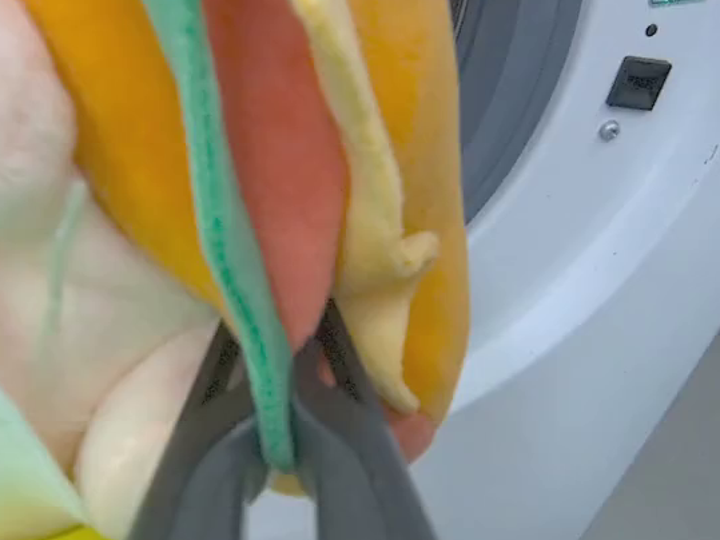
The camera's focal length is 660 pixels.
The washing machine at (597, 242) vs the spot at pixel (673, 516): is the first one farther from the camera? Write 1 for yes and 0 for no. 0
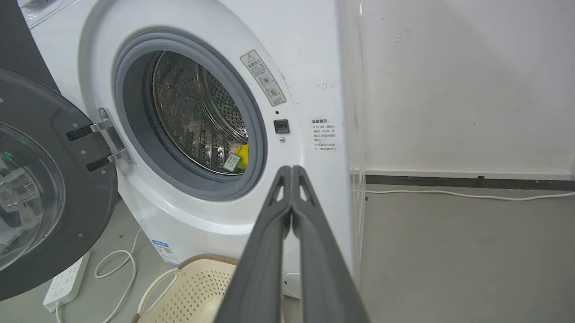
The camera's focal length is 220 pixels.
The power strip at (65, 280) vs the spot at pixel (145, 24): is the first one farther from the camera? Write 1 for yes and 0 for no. 1
